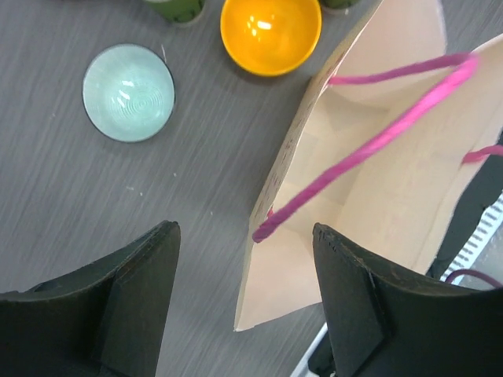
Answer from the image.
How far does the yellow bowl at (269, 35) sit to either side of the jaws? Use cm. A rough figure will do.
3 cm to the right.

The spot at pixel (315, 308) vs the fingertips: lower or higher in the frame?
Lower.

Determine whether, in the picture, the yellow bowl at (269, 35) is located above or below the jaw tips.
Above.

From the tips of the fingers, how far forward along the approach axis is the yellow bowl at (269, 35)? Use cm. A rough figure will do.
30 cm.

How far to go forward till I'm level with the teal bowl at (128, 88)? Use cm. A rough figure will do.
27 cm.

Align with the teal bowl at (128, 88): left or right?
Left.

